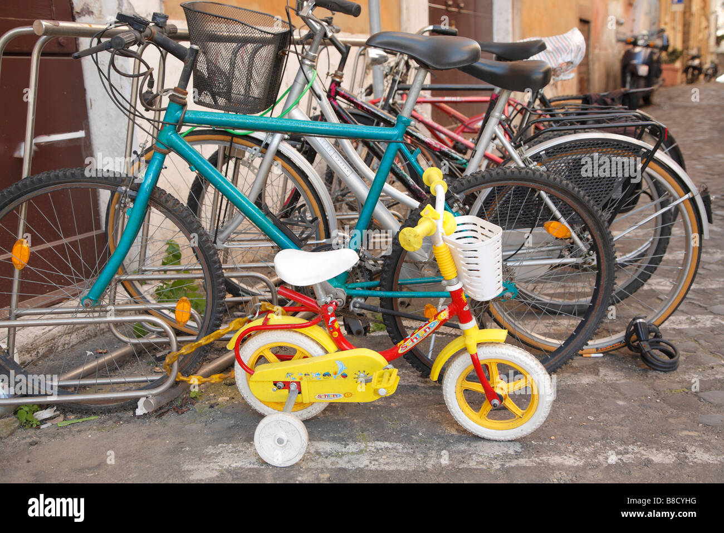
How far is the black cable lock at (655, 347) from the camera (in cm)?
297.9
